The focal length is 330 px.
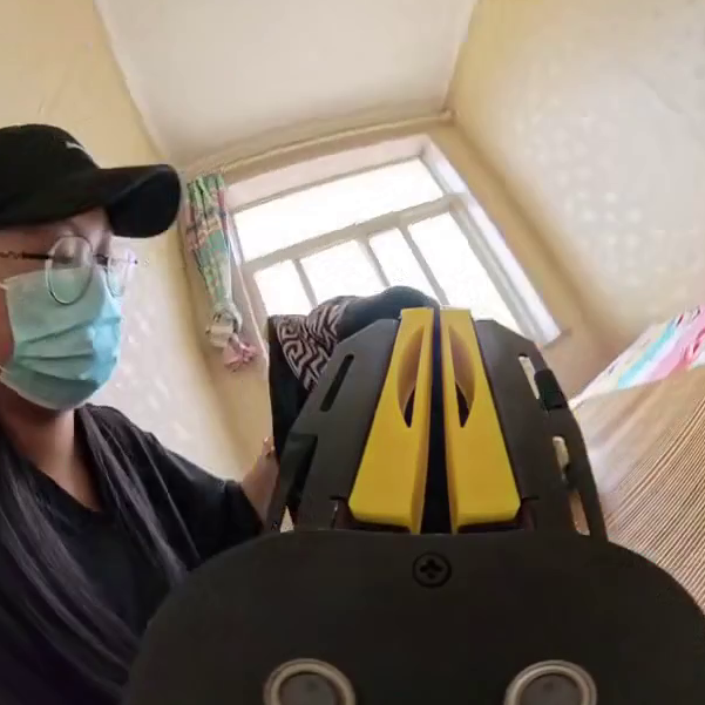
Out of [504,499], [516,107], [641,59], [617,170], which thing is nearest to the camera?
[504,499]

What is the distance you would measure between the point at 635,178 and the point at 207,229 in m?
2.988

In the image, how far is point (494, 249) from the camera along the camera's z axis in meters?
2.450

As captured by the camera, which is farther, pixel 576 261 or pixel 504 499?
pixel 576 261

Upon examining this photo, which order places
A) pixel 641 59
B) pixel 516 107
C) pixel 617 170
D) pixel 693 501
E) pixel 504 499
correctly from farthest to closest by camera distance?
pixel 516 107 > pixel 617 170 > pixel 641 59 > pixel 693 501 > pixel 504 499

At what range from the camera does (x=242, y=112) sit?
233.4cm

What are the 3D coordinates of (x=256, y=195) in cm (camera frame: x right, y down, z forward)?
(-94.5, -140.1, 282.0)

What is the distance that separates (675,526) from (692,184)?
5.435 ft

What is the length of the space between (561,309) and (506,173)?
4.082 feet

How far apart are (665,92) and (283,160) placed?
9.444 feet

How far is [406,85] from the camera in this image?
2373 mm

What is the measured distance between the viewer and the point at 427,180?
9.158ft

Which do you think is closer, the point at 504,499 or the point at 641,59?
the point at 504,499

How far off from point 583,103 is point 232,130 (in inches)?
109.73

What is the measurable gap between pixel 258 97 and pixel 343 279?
173.9 centimetres

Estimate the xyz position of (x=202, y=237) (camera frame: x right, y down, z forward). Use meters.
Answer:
(-1.219, -0.855, 2.422)

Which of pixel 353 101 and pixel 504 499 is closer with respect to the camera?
pixel 504 499

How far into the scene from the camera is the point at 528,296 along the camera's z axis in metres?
2.273

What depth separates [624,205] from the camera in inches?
53.67

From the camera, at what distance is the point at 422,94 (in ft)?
8.146

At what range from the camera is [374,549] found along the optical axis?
52mm

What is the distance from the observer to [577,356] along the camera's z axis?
6.688 ft

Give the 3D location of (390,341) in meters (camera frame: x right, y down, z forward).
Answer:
(0.011, -0.003, 0.102)
